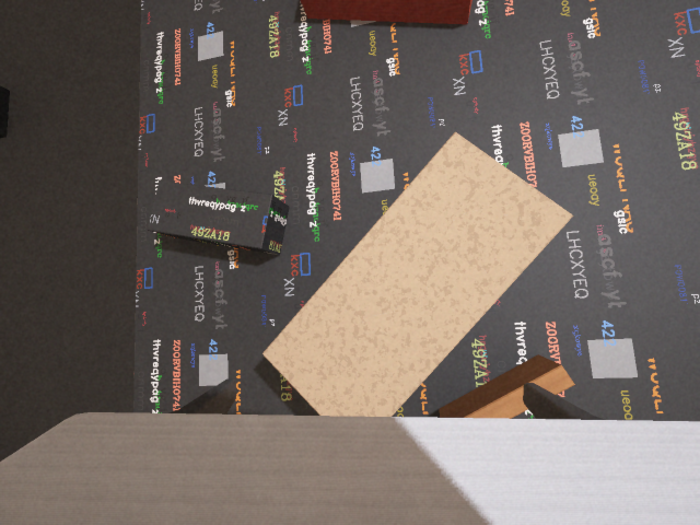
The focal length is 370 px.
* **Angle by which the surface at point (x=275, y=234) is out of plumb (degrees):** 0 degrees
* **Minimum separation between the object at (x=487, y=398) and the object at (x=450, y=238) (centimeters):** 3 centimetres
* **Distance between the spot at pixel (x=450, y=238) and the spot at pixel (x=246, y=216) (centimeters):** 17 centimetres
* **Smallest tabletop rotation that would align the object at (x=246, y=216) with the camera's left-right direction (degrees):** 11 degrees
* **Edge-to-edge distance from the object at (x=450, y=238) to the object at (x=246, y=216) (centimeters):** 7 centimetres
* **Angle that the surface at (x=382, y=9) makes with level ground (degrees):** 90 degrees
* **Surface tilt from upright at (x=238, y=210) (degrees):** 90 degrees
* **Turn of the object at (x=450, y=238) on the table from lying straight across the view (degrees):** 48 degrees
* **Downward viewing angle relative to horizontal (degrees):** 76 degrees
